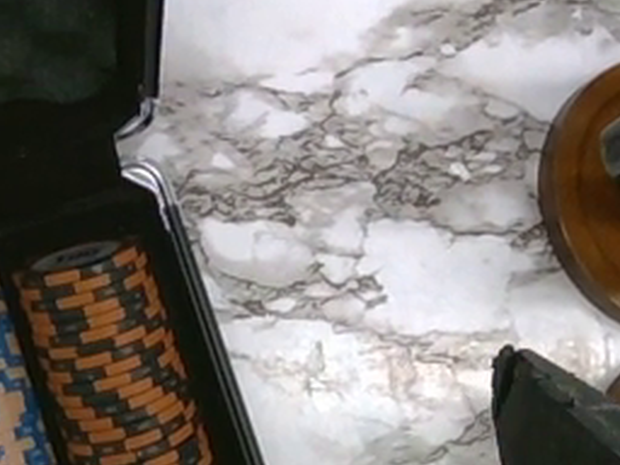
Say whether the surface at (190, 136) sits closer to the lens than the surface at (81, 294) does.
no

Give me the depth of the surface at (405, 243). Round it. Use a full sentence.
From the look of it, the surface at (405, 243) is 34 centimetres from the camera.

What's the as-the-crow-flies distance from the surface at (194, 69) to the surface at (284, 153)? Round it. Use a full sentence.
The Euclidean distance from the surface at (194, 69) to the surface at (284, 153) measures 4 centimetres.

